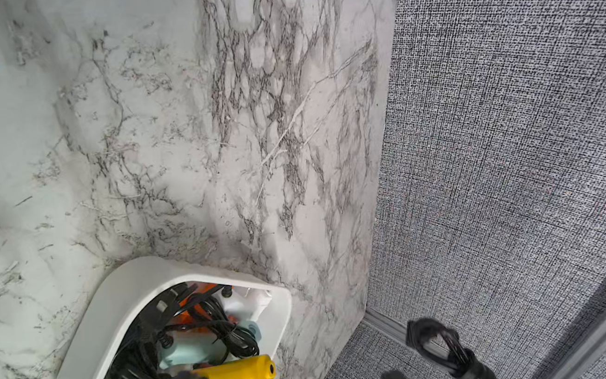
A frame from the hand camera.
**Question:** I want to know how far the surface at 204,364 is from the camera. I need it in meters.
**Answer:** about 0.302 m

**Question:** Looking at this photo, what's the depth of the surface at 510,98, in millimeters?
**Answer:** about 548 mm

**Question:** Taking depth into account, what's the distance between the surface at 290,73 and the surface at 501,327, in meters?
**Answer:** about 0.762 m

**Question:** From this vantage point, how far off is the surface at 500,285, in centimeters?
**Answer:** about 71.1 cm

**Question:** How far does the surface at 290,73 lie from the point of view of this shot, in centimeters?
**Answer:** about 36.5 cm

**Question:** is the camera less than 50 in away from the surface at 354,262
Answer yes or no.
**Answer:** yes

